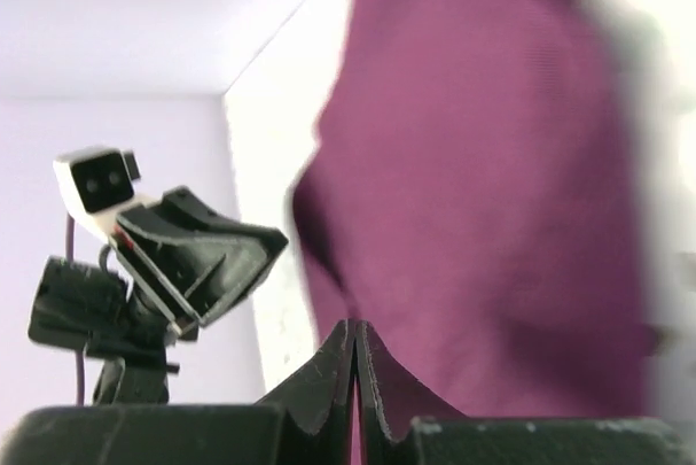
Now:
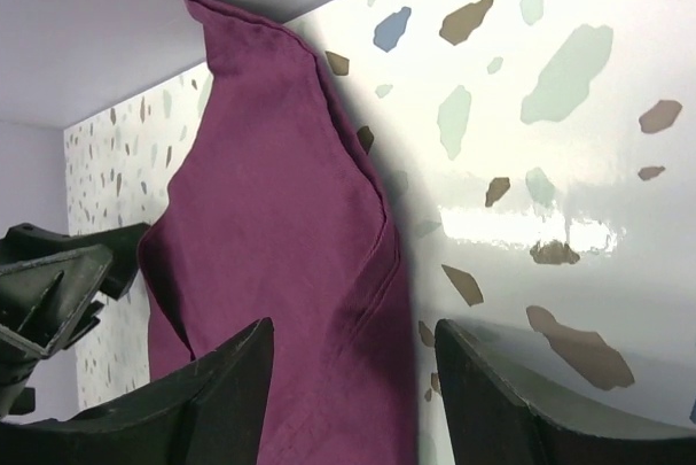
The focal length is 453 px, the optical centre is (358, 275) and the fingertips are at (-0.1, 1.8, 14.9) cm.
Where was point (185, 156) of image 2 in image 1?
[334, 86]
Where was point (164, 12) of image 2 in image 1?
out of view
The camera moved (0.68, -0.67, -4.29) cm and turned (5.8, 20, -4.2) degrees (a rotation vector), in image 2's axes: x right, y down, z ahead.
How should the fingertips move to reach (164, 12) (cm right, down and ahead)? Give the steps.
In image 1: out of view, so can't triangulate
Estimated depth ≈ 21.4 cm
Right of the camera ≈ -9.3 cm
Down from the camera ≈ -12.7 cm
From the fingertips = (right, down, depth) - fingertips = (-9.3, -12.7, 21.4) - (-0.1, 1.8, 14.9) = (-9.2, -14.5, 6.5) cm
Between the fingers? no
